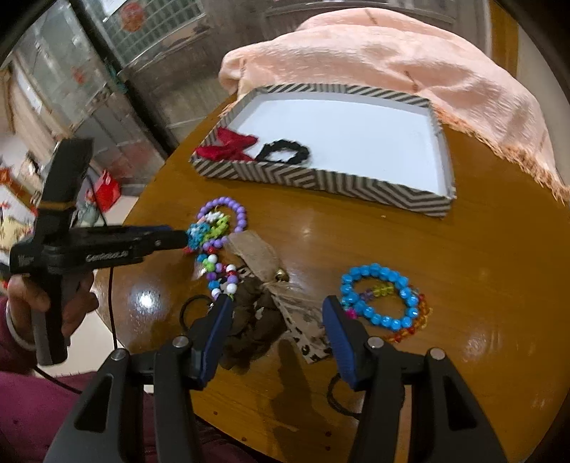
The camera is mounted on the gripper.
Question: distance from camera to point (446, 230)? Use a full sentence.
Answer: The camera sees point (446, 230) at a depth of 17.7 centimeters.

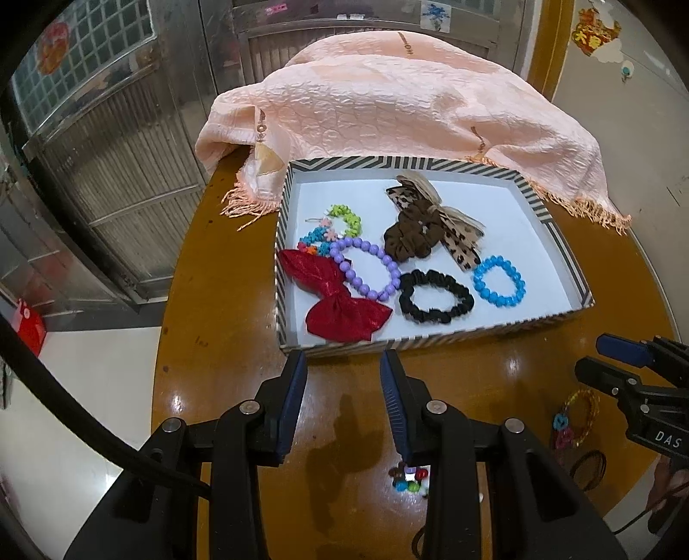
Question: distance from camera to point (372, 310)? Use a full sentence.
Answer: The camera sees point (372, 310) at a depth of 21.8 centimeters.

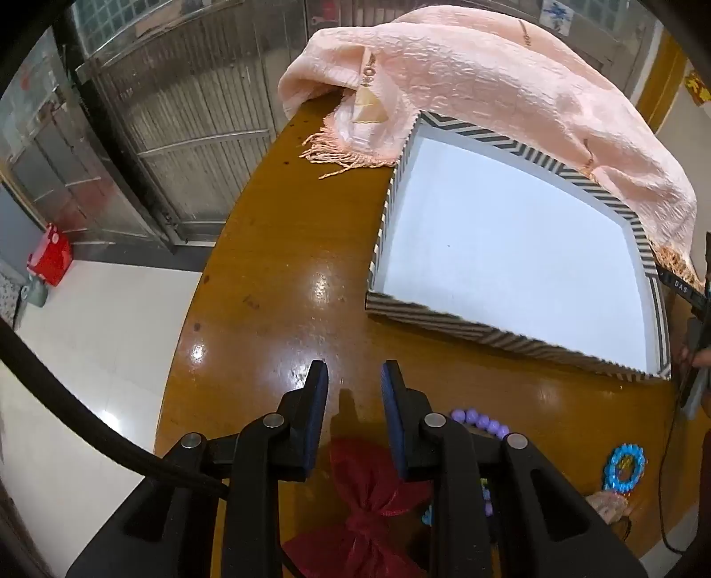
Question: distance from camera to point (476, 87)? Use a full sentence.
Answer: The camera sees point (476, 87) at a depth of 22.8 centimeters.

